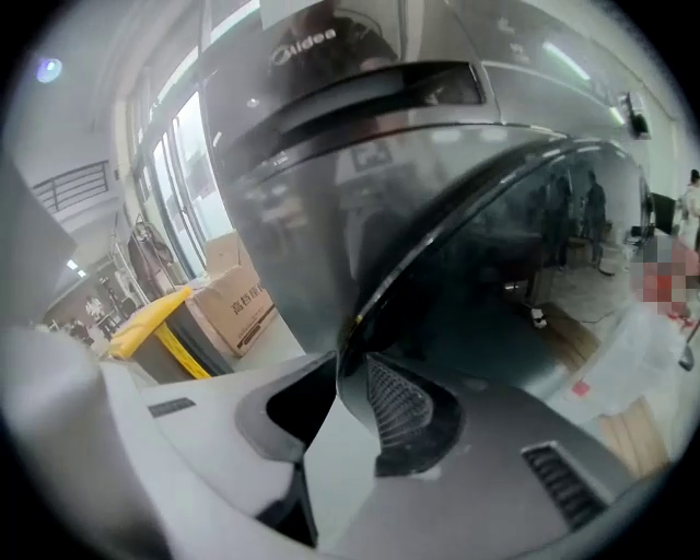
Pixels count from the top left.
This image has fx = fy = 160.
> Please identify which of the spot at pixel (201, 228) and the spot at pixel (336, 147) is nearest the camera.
The spot at pixel (336, 147) is nearer.
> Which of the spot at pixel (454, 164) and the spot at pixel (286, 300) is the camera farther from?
The spot at pixel (286, 300) is further away.
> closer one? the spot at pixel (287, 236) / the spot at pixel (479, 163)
Closer: the spot at pixel (479, 163)
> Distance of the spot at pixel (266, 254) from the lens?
The spot at pixel (266, 254) sits about 146 mm away.
